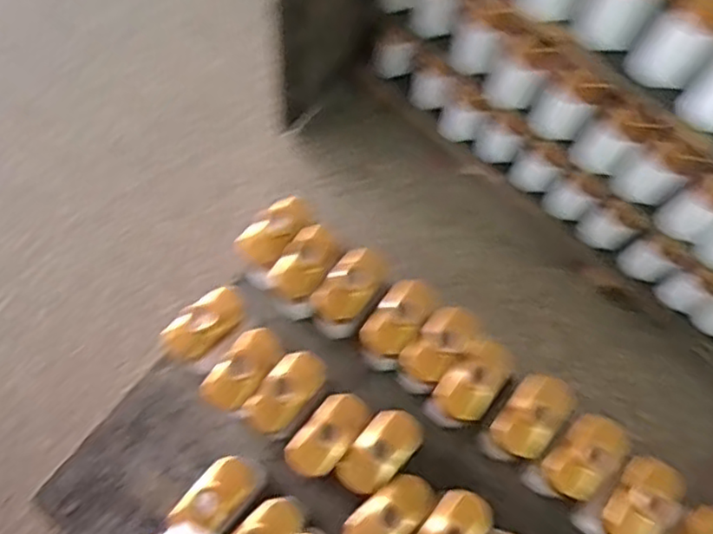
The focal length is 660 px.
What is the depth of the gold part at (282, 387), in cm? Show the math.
Opposite edges: (316, 355), (252, 427)
Actual size ≈ 12.4 cm
Size in pixels = sqrt((316 - 252)^2 + (427 - 355)^2) = 96 px
Depth = focal length * actual size / size in pixels = 660 * 12.4 / 96 = 85.2 cm
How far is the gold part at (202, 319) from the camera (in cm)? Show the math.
Opposite edges: (167, 354), (237, 292)
Actual size ≈ 12.6 cm
Size in pixels = sqrt((237 - 167)^2 + (354 - 292)^2) = 94 px
Depth = focal length * actual size / size in pixels = 660 * 12.6 / 94 = 88.5 cm
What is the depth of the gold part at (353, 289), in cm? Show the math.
Opposite edges: (378, 253), (324, 320)
Actual size ≈ 11.9 cm
Size in pixels = sqrt((378 - 324)^2 + (320 - 253)^2) = 86 px
Depth = focal length * actual size / size in pixels = 660 * 11.9 / 86 = 91.3 cm
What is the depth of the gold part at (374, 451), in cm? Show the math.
Opposite edges: (411, 414), (348, 489)
Actual size ≈ 12.2 cm
Size in pixels = sqrt((411 - 348)^2 + (489 - 414)^2) = 98 px
Depth = focal length * actual size / size in pixels = 660 * 12.2 / 98 = 82.2 cm
